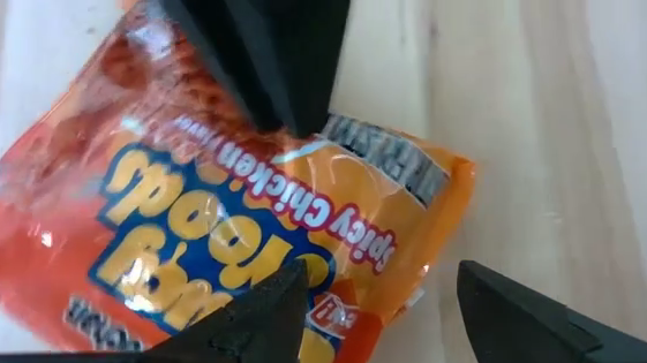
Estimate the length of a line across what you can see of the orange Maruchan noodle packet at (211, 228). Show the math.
Physical size ≈ 13.0 cm
Opposite edges: (25, 135), (391, 318)
Size in pixels = √((391 - 25)² + (318 - 135)²) = 409 px
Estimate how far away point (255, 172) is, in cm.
10.7
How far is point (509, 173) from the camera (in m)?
0.14
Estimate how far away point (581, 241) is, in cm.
13.2
